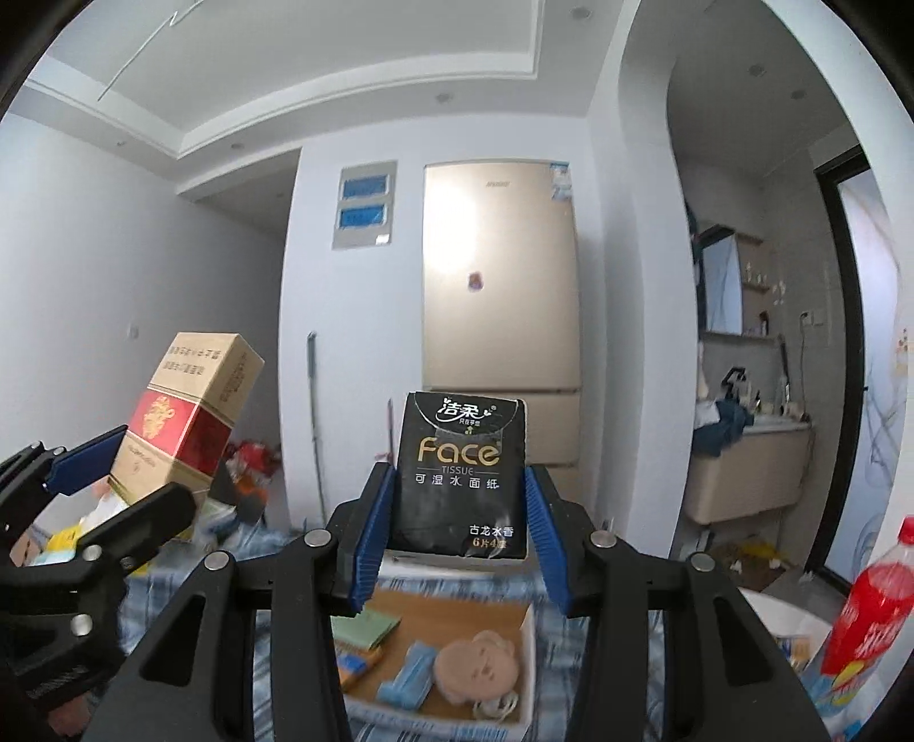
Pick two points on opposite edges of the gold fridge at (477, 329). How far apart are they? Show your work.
Real span ≈ 51.2 cm
Endpoints: (422, 329), (579, 329)
Span in pixels = 579 − 422 = 157 px
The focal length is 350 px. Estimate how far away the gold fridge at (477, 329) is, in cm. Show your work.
Distance = focal length × real span / span in pixels = 350 × 51.2 / 157 = 114.1 cm
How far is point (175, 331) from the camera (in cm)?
211.2
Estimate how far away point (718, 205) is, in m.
1.392
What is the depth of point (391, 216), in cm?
164.4
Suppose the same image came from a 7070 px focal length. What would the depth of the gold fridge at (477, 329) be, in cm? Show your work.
Distance = focal length × real span / span in pixels = 7070 × 51.2 / 157 = 2305.6 cm
